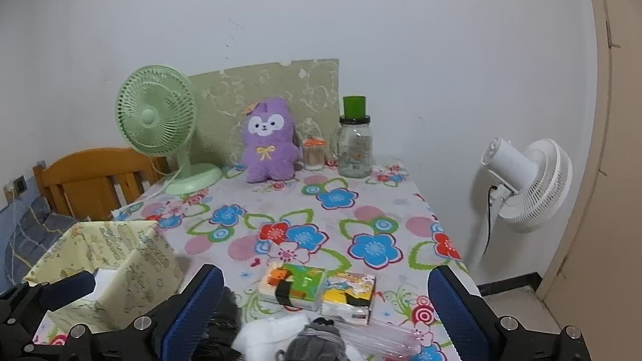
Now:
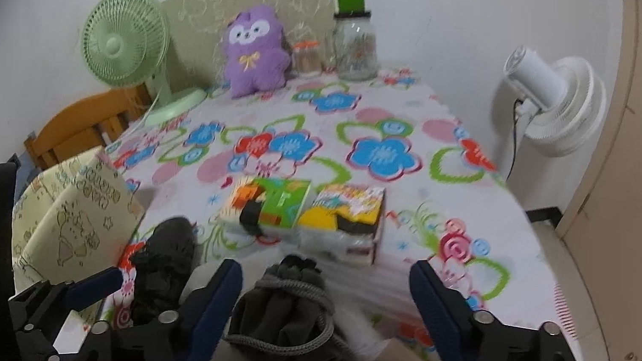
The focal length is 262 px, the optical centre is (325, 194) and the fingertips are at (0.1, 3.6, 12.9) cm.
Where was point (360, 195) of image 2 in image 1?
[359, 280]
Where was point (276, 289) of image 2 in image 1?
[313, 336]
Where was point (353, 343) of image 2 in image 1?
out of view
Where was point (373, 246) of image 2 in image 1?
[368, 313]
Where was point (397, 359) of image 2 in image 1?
out of view
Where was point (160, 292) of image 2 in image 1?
[219, 339]
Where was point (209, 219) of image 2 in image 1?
[244, 290]
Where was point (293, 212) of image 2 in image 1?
[314, 291]
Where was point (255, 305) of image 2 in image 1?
[302, 344]
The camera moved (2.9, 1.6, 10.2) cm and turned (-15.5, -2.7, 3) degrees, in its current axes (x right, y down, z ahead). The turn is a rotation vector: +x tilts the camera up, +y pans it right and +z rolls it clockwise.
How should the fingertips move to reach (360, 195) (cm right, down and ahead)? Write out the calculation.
Match in image 1: (359, 280)
Lens distortion: too large to triangulate
Depth ≈ 19.6 cm
Right of the camera = (x − centre x) × depth ÷ focal length = (360 − 325) × 19.6 ÷ 262 = 2.6 cm
Down from the camera = (y − centre y) × depth ÷ focal length = (195 − 194) × 19.6 ÷ 262 = 0.1 cm
From the fingertips = (right, down, depth) − fingertips = (2.6, 0.1, 19.6) − (0.1, 3.6, 12.9) = (2.5, -3.5, 6.7) cm
Would closing now pinch that exact spot? no
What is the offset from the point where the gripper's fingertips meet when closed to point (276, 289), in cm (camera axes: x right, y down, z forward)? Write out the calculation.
Match in image 1: (313, 336)
Lens distortion: large, but it has little effect on this depth
With the camera's turn undone = (313, 336) rotated by (15.5, 2.7, -3) degrees = (331, 254)
Disparity in x = 331 − 276 = 55 px
Pixels from centre = 331 − 325 = 6 px
Depth = (focal length × move right − pixels from centre × move ahead) ÷ disparity = (262 × 2.9 − 6 × 10.2) ÷ 55 = (759.8 − 61.2) ÷ 55 = 698.6 ÷ 55 = 12.7 cm
Right of the camera ≈ -2.5 cm
Down from the camera ≈ 4.9 cm
From the fingertips = (right, down, depth) − fingertips = (-2.5, 4.9, 12.7) − (0.1, 3.6, 12.9) = (-2.6, 1.3, -0.2) cm
Would closing now pinch that exact spot? maybe
